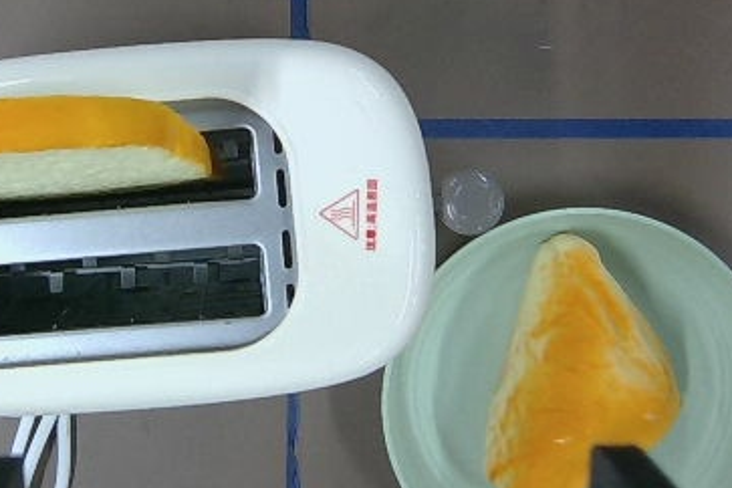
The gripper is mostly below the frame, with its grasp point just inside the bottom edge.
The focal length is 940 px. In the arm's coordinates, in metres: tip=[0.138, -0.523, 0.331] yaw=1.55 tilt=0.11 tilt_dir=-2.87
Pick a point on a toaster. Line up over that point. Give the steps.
Toaster: at (271, 275)
Where the gripper would land: (282, 290)
Error right in the picture: about -0.004 m
Error up in the picture: about 0.005 m
Picture right, in the arm's axes = (cos(yaw), sin(yaw)) = (cos(1.55), sin(1.55)) = (0.021, 1.000)
Picture up, in the arm's axes = (-sin(yaw), cos(yaw)) = (-1.000, 0.021)
Move = error right * picture right + error up * picture up = -0.004 * (0.021, 1.000) + 0.005 * (-1.000, 0.021) = (-0.005, -0.004) m
New position = tip + move = (0.138, -0.523) + (-0.005, -0.004) = (0.133, -0.527) m
Length of the move = sqrt((-0.005)^2 + (-0.004)^2) = 0.006 m
Lined up to begin with (within 0.02 m)? 0.006 < 0.02, so yes
